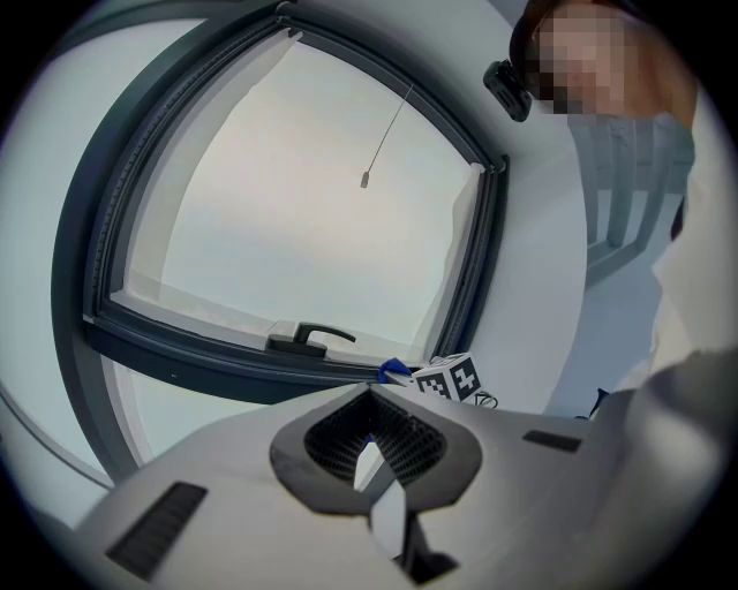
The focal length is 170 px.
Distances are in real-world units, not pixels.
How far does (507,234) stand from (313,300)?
23.26 inches

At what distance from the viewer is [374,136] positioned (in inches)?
12.87

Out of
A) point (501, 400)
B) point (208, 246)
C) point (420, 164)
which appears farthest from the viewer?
point (420, 164)

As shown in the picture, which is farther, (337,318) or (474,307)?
(474,307)

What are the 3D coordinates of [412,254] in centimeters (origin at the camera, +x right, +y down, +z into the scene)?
(11.5, -11.0, 43.0)

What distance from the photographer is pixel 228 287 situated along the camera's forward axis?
269 mm

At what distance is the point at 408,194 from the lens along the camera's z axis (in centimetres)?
39.5

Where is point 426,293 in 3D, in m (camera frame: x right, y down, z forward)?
(0.165, -0.010, 0.475)

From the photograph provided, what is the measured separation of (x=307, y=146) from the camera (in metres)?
0.276

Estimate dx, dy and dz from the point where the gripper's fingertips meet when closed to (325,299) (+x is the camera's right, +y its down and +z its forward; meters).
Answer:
(-0.095, -0.049, 0.246)

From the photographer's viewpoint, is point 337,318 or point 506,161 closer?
point 337,318

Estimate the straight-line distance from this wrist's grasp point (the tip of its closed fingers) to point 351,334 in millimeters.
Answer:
261

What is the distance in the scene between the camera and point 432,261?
466mm

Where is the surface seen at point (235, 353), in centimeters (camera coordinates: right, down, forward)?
(-21.8, 9.4, 24.1)

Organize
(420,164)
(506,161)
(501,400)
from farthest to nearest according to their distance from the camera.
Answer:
(506,161) > (420,164) > (501,400)

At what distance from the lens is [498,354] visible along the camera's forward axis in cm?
38.5

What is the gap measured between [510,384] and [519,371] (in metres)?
0.040

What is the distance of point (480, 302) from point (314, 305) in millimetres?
455

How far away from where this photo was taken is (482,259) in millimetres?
460

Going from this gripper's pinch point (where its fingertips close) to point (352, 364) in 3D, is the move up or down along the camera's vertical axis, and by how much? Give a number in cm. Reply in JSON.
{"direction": "down", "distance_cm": 9.5}

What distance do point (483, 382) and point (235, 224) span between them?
0.675 metres

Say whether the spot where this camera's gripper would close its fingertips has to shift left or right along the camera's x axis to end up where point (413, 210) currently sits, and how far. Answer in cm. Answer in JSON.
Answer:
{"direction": "right", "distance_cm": 10.9}

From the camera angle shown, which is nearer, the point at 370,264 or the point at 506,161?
the point at 370,264

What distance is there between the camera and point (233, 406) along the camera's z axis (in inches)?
11.35

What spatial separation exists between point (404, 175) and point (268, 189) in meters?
0.316

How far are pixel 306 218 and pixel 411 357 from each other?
459 mm

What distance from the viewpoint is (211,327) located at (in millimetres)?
252
